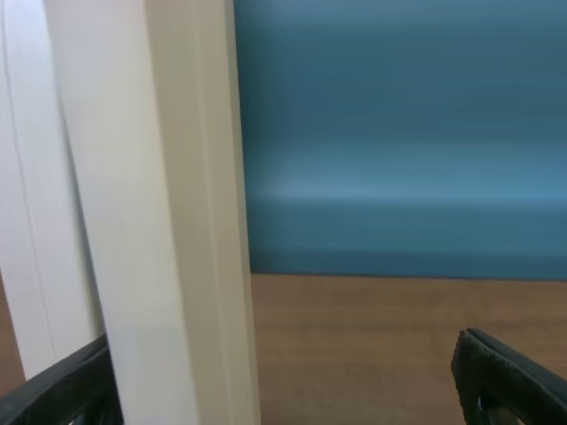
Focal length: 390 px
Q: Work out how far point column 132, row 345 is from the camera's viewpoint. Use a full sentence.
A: Relative to the camera, point column 132, row 345 sits at a depth of 2.8 in.
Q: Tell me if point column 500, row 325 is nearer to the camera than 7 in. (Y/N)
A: N
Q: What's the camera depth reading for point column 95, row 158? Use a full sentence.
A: In camera coordinates, point column 95, row 158 has a depth of 2.5 in.
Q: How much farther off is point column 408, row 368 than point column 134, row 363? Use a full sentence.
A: Taking point column 134, row 363 as the reference, point column 408, row 368 is farther away by 9.4 in.
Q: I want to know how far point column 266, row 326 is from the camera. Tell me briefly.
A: Point column 266, row 326 is at a depth of 14.3 in.
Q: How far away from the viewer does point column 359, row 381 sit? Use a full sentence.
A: Point column 359, row 381 appears at a camera distance of 12.0 in.
